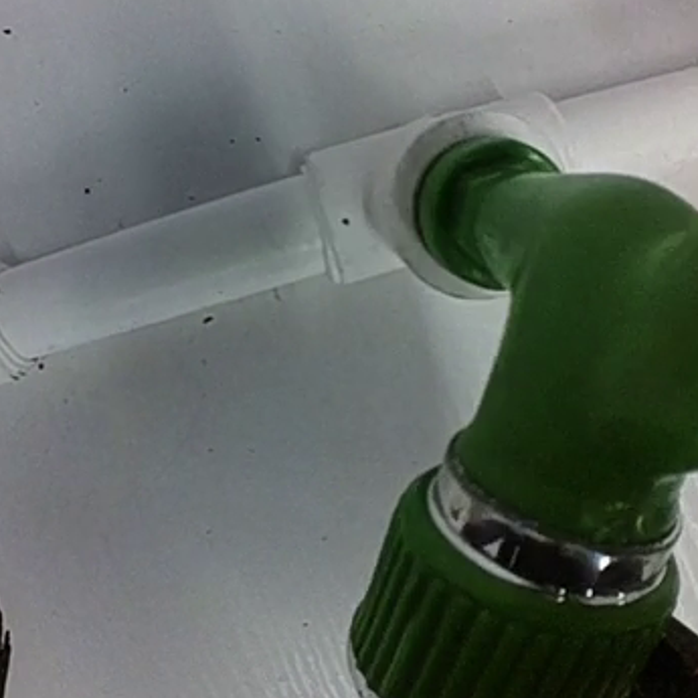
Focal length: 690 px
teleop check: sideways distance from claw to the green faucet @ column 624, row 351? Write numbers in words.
Right three centimetres
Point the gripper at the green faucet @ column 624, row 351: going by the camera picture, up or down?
Up
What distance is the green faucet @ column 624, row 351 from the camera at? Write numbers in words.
Six centimetres
